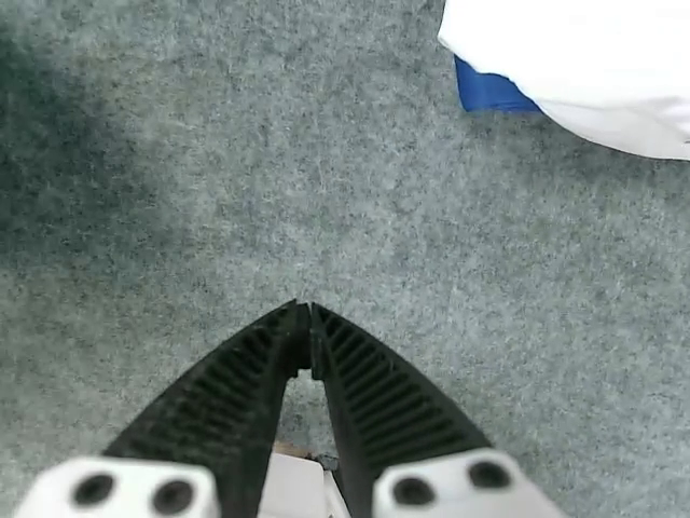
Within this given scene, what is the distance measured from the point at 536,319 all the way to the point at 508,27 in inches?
5.14

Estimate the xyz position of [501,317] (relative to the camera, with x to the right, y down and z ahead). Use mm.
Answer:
(76, 31, 231)

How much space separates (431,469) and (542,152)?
185 mm

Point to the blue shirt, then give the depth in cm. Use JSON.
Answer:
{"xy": [491, 89], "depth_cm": 19.9}

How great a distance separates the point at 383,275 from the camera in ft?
0.741

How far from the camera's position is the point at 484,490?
7.4 centimetres

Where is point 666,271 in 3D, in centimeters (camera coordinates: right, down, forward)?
(15.6, 0.9, 23.5)

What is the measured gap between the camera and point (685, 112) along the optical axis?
17.8cm

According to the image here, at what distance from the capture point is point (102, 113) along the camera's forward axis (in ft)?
0.700

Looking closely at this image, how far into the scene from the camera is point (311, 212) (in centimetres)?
22.1

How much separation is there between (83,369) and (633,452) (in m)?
0.267

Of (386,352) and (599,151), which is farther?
(599,151)

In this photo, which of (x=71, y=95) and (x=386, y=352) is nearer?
(x=386, y=352)

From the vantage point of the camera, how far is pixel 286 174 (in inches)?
8.63

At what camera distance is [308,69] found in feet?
0.706

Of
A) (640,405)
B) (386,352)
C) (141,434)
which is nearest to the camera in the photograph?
(141,434)

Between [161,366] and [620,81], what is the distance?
0.219m

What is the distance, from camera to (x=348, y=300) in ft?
0.742
